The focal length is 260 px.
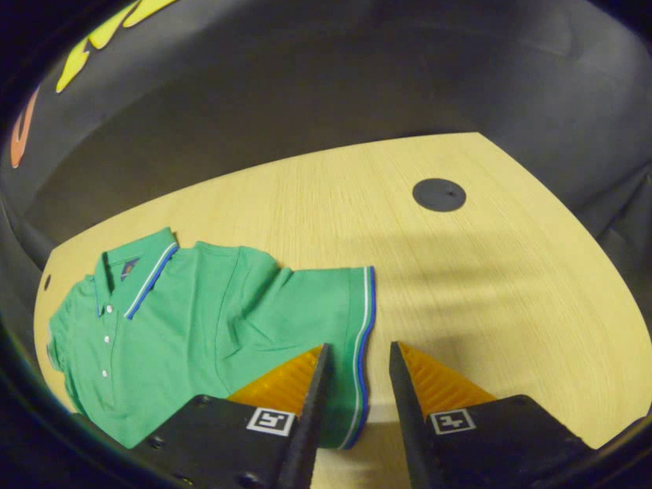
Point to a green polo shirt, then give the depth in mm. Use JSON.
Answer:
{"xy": [193, 322], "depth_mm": 172}

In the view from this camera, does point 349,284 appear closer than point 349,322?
No

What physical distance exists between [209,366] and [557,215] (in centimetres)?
34.5

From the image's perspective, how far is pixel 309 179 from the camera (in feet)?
0.925

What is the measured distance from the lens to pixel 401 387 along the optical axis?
3.73 inches

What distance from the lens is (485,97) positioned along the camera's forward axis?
231 millimetres

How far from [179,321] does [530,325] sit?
26.6 centimetres

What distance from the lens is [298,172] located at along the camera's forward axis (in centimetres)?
29.9

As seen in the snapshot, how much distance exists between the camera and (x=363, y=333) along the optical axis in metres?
0.147

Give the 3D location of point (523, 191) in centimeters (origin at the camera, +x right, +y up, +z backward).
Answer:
(21.1, 6.6, -20.4)

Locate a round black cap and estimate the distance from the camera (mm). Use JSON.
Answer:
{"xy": [439, 195], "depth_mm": 222}

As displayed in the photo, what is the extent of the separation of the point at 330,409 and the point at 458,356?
3.32 inches

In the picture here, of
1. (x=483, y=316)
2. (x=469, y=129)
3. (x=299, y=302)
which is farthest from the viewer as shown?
(x=469, y=129)

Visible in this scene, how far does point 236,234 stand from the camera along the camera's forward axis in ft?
0.793

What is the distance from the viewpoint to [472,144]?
0.921 ft

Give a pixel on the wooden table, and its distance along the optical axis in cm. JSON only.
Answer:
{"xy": [483, 283], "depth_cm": 15.1}

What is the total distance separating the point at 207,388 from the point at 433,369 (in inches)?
5.83

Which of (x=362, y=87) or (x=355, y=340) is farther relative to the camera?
(x=362, y=87)

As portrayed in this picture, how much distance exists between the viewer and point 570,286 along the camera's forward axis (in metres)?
0.123

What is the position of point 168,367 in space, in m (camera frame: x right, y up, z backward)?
(-0.127, -0.106, -0.142)
